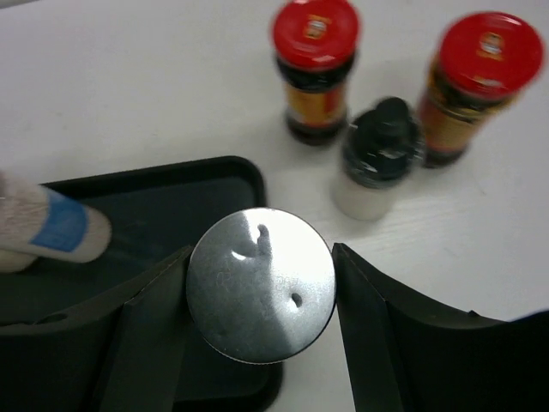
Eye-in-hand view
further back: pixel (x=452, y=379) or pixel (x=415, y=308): Pixel (x=415, y=308)
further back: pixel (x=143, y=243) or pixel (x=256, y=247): Pixel (x=143, y=243)
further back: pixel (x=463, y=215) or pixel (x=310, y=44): Pixel (x=463, y=215)
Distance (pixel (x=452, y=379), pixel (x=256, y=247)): 8.1 cm
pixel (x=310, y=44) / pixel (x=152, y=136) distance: 22.9 cm
